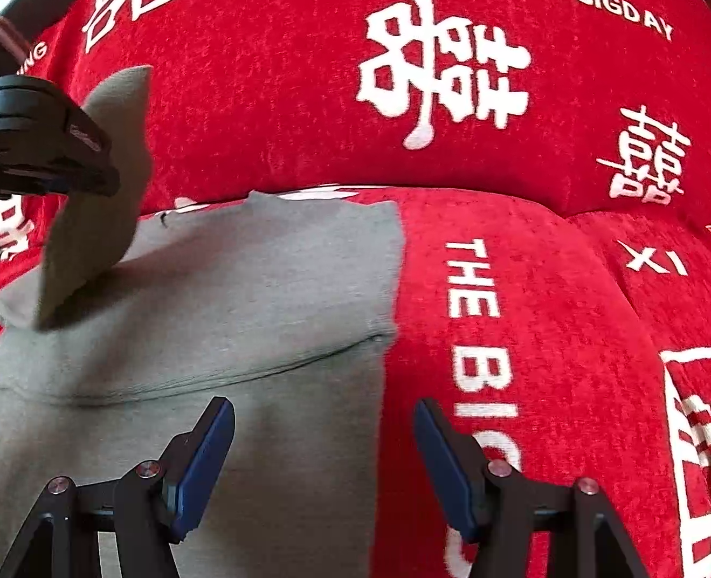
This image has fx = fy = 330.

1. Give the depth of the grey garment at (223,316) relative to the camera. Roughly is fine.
Depth: 0.20 m.
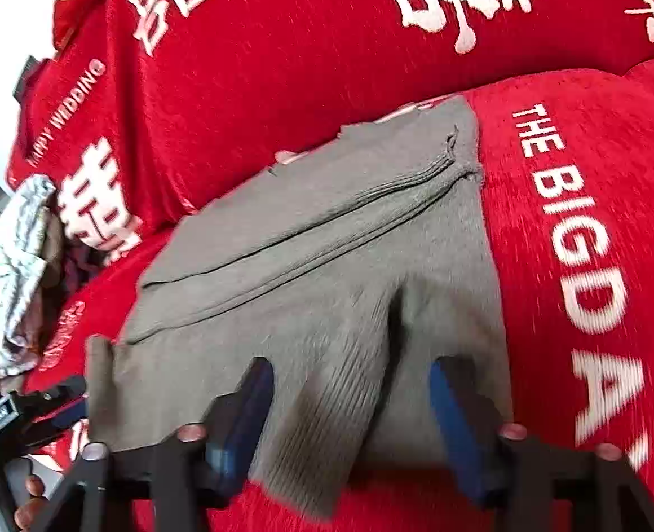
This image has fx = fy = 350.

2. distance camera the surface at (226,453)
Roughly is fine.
About 0.07 m.
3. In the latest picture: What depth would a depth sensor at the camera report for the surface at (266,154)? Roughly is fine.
It's about 0.52 m away.
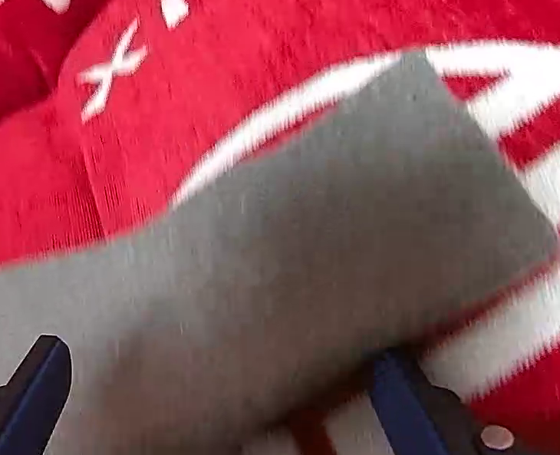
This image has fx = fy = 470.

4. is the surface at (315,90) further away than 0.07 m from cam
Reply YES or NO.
YES
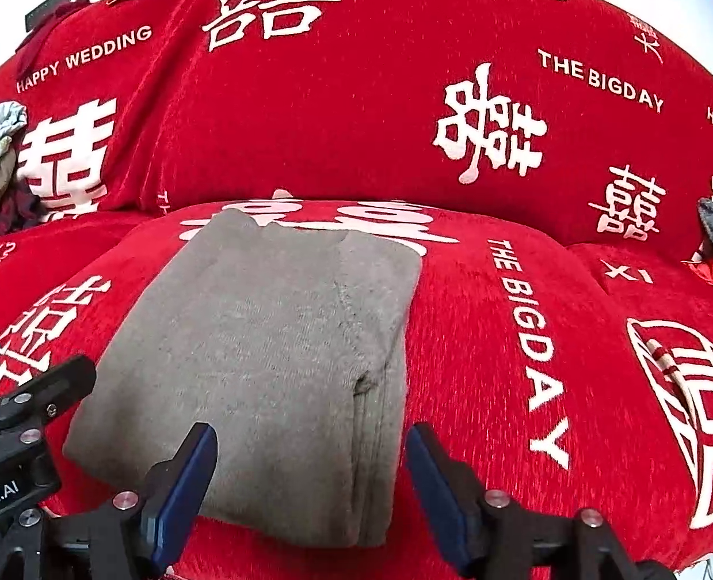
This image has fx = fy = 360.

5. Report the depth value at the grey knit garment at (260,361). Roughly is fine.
I'd say 0.19 m.
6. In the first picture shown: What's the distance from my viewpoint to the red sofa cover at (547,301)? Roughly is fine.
The depth is 0.21 m.
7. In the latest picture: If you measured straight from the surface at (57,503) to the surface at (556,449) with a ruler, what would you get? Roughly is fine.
0.41 m
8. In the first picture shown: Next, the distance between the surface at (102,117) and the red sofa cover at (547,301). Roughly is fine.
About 0.32 m, straight-line.
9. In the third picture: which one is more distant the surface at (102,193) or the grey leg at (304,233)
The surface at (102,193), it's more distant.
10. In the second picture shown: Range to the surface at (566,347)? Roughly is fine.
Maybe 0.12 m.
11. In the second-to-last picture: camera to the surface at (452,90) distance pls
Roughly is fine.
Roughly 0.14 m.
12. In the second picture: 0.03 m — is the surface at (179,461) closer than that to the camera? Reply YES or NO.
NO
